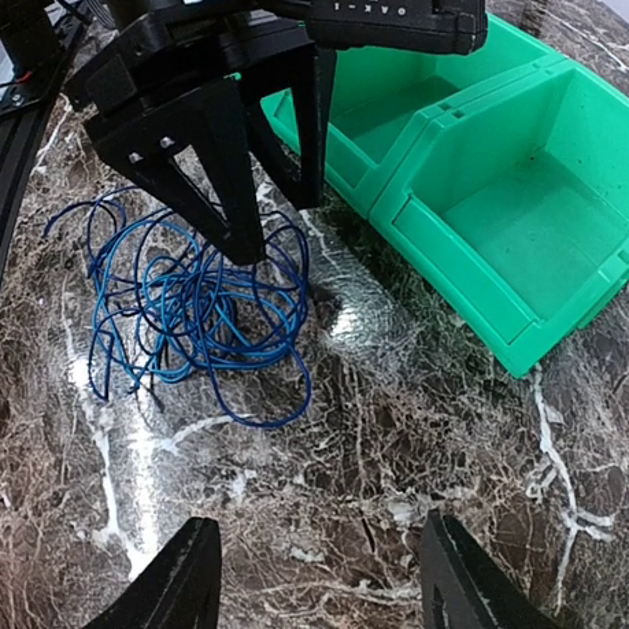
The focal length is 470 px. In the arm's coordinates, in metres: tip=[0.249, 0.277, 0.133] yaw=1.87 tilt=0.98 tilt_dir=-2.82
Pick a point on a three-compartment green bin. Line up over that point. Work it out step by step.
Three-compartment green bin: pixel (515, 177)
Spot straight below the gripper: (328, 547)
Offset right in the image ≈ 0.133 m
Offset up in the image ≈ 0.227 m
Image right, in the arm's axes = (cos(yaw), sin(yaw)) = (cos(1.87), sin(1.87)) = (-0.295, 0.956)
Image up, in the arm's axes = (-sin(yaw), cos(yaw)) = (-0.956, -0.295)
Move = offset right × image right + offset up × image up = 0.133 × (-0.295, 0.956) + 0.227 × (-0.956, -0.295) = (-0.256, 0.060) m
Target = tip + move = (0.249, 0.277) + (-0.256, 0.060) = (-0.007, 0.337) m
Length of the move = √((-0.256)² + 0.060²) = 0.263 m
Lined up already (within 0.02 m)? 0.263 ≥ 0.02, so no
